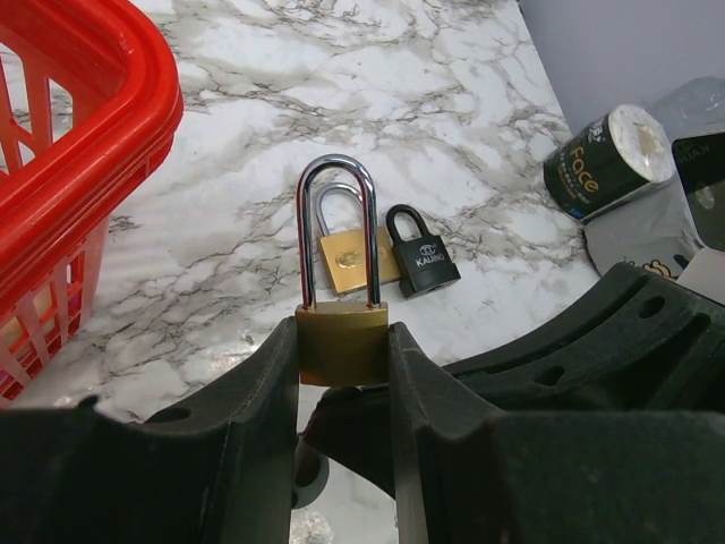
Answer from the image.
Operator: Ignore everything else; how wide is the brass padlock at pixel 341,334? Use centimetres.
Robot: I'd say 2.4cm.
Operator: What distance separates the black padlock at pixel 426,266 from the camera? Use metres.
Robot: The camera is 0.399m from the black padlock at pixel 426,266.
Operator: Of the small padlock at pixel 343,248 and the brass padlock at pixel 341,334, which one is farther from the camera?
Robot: the small padlock
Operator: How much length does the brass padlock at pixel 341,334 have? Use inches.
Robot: Estimated 2.8in.
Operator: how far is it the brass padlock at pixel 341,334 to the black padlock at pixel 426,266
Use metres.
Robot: ~0.269m
